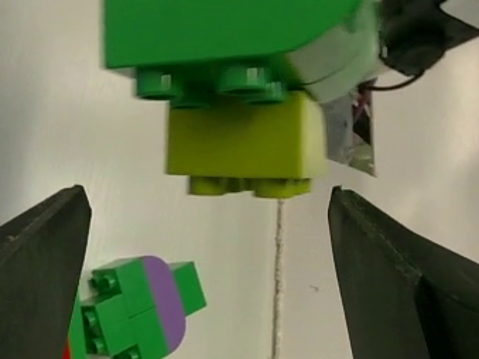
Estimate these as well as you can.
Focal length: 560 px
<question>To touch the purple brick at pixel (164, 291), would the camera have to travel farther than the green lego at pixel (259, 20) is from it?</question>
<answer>yes</answer>
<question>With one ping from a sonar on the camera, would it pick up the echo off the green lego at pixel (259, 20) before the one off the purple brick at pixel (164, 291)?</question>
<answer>yes</answer>
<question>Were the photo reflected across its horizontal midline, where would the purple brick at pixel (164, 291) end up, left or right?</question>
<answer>left</answer>
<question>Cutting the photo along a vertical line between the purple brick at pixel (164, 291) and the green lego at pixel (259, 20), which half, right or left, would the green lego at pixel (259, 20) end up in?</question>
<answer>right</answer>
